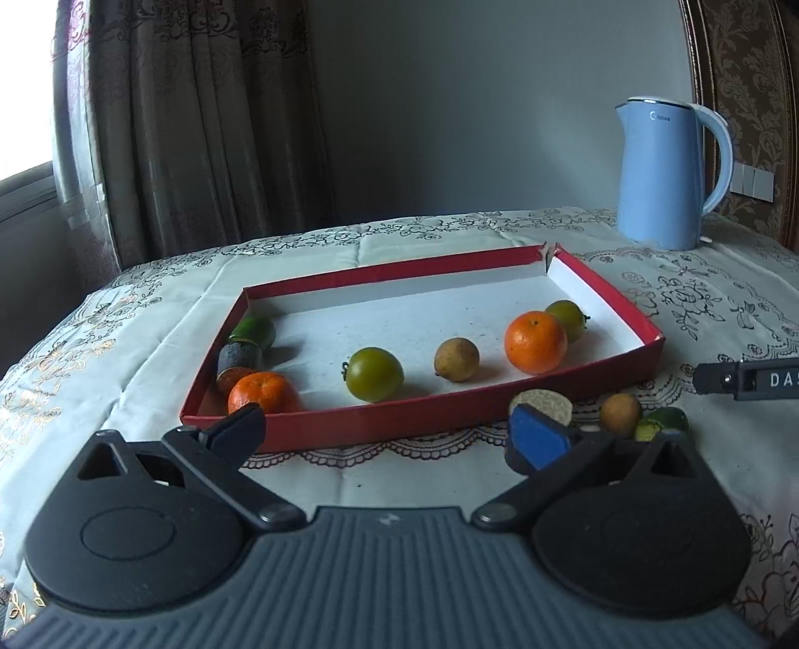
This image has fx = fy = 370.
1. Looking at the green tomato located at (373, 373), how wide is it? I need it in cm. Round it. Spell it out.
Three centimetres
